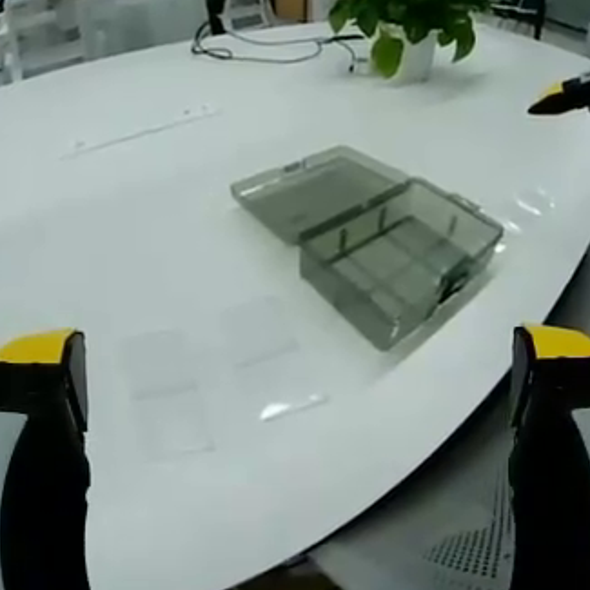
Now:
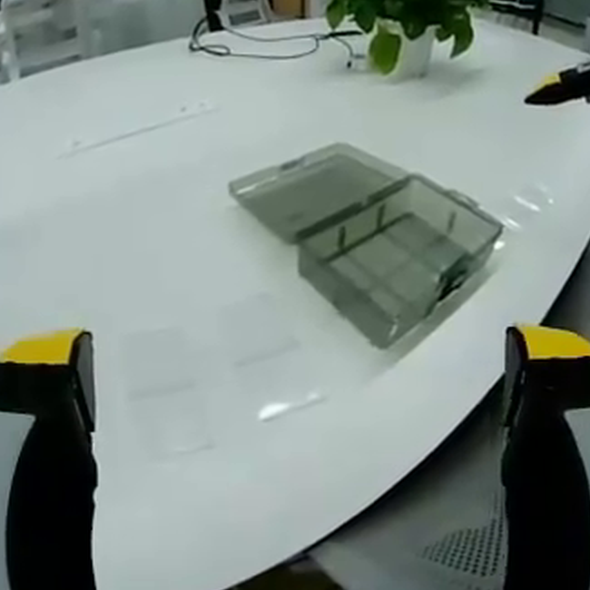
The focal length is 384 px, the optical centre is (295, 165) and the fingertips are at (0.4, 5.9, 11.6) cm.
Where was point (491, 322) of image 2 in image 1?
[492, 325]
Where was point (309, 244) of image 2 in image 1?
[311, 245]
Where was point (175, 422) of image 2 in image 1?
[174, 423]
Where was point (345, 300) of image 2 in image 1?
[346, 302]
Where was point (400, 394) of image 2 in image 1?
[402, 396]
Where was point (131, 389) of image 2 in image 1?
[131, 390]
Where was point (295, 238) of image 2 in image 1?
[297, 240]
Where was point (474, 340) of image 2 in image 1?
[476, 342]
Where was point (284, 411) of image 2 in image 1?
[285, 411]
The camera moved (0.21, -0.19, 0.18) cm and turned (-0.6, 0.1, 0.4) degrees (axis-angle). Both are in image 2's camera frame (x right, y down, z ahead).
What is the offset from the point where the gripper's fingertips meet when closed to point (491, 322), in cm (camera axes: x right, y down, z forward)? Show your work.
In image 1: (492, 325)
Lens distortion: too large to triangulate
Depth ≈ 27.9 cm
Right of the camera ≈ 16.8 cm
Down from the camera ≈ 13.5 cm
From the fingertips = (right, down, depth) - fingertips = (16.8, 13.5, 27.9) - (0.4, 5.9, 11.6) = (16.4, 7.6, 16.3) cm
Between the fingers? no
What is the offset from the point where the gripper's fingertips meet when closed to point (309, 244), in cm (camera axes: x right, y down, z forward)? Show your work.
In image 1: (311, 245)
Lens distortion: small
Corrected for the turn = (311, 245) rotated by (0.6, -0.1, -0.4) degrees = (311, 241)
Shift in y = 241 - 244 = -3 px, too small to triangulate
Depth ≈ 31.0 cm
Right of the camera = (x - centre x) · depth / focal length = (309 - 295) · 31.0 / 384 = 1.1 cm
Down from the camera = (y - centre y) · depth / focal length = (244 - 165) · 31.0 / 384 = 6.4 cm
From the fingertips = (right, down, depth) - fingertips = (1.1, 6.4, 31.0) - (0.4, 5.9, 11.6) = (0.7, 0.5, 19.4) cm
Between the fingers? no
